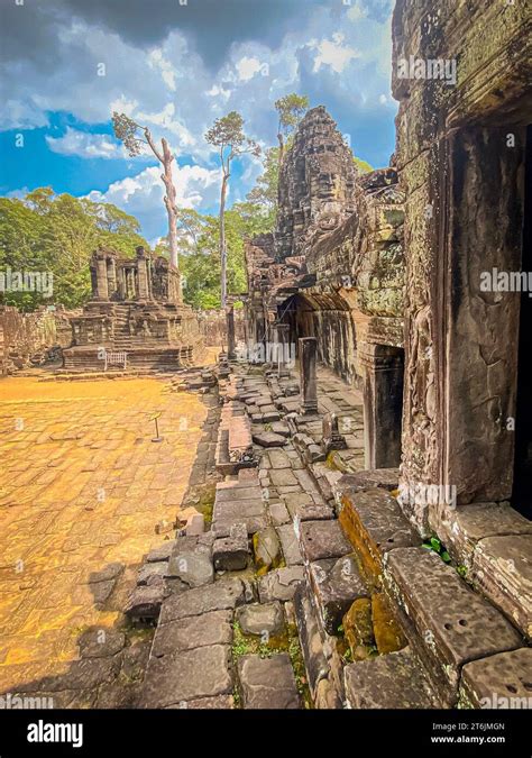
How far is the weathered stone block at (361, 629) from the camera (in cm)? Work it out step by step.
Edge pixels: (355, 600), (362, 660)
Actual size: about 31.7 cm
Size in pixels = sqrt((362 - 355)^2 + (660 - 600)^2) = 60 px
Focal length: about 370 px
Distance from the camera = focal length * actual size / size in pixels = 370 * 31.7 / 60 = 195.5 cm
